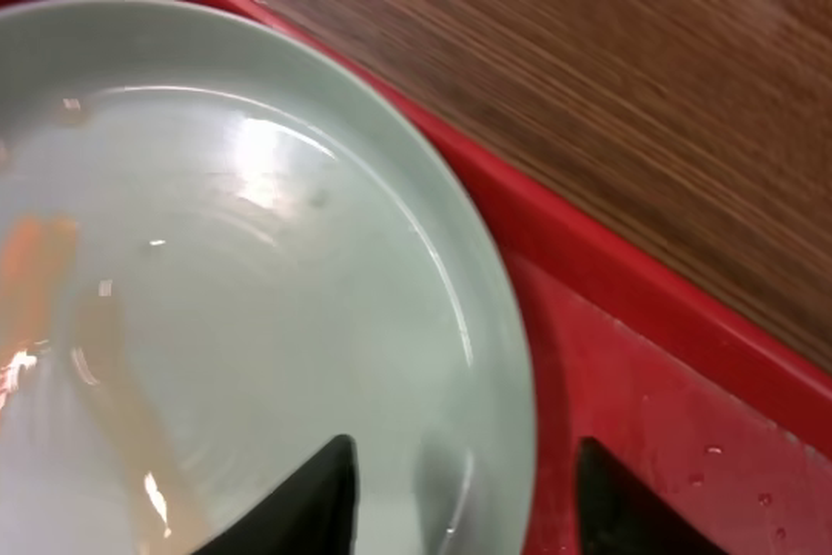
Question: Can you confirm the jaws are lined up with the red tray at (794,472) to within 5 centimetres? Yes or no?
Answer: No.

Question: Which vertical adjustment, up or down in the camera picture, aims the jaws straight at the glossy round plate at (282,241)?
Answer: Up.

Question: Should the hand be moved left or right to match up with the glossy round plate?
Answer: Left.

Question: In this picture, how far from the camera is the red tray?
Answer: 12.1 centimetres.

Question: How far forward must the end effector still travel before its fingertips draw level with the glossy round plate?
Answer: 4.5 centimetres.

